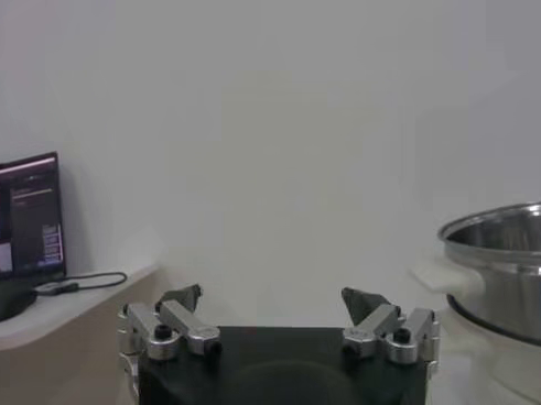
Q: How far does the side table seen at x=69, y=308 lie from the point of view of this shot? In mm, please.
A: 469 mm
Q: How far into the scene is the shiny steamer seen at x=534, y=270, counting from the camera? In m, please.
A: 0.274 m
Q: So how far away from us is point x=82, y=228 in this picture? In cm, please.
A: 76.0 cm
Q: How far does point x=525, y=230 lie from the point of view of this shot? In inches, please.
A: 18.4 in
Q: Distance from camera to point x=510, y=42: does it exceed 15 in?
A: yep
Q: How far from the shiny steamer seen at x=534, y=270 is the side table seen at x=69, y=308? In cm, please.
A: 51.2 cm
